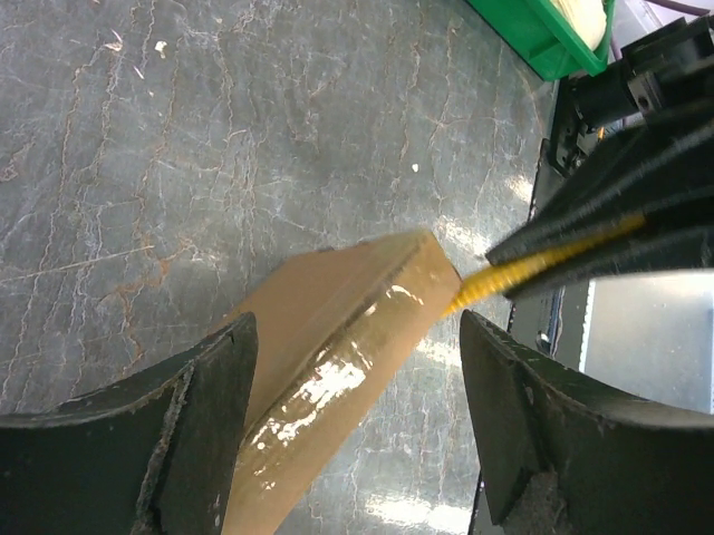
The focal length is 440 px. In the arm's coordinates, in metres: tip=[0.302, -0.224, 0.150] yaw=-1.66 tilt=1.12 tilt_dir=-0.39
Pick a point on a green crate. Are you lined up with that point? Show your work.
Green crate: pixel (533, 35)
Going straight down, the gripper lands at: (342, 326)
Offset right in the picture: about 0.279 m
Offset up in the picture: about 0.302 m
Picture right, in the arm's axes = (cos(yaw), sin(yaw)) = (cos(-1.66), sin(-1.66)) = (-0.089, -0.996)
Picture up, in the arm's axes = (-sin(yaw), cos(yaw)) = (0.996, -0.089)
Move = offset right * picture right + offset up * picture up = 0.279 * (-0.089, -0.996) + 0.302 * (0.996, -0.089) = (0.276, -0.305) m
Target = tip + move = (0.302, -0.224) + (0.276, -0.305) = (0.578, -0.529) m
Distance to move = sqrt(0.276^2 + (-0.305)^2) = 0.411 m
Lined up (within 0.02 m)? 0.411 >= 0.02, so no
